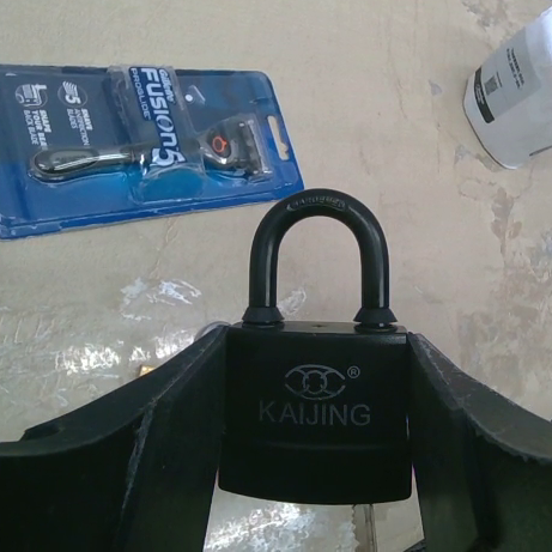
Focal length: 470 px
real length of the black padlock (cm) = 9
required jaw opening for the black padlock (cm) = 5
nearer the camera, the blue razor pack or the black padlock = black padlock
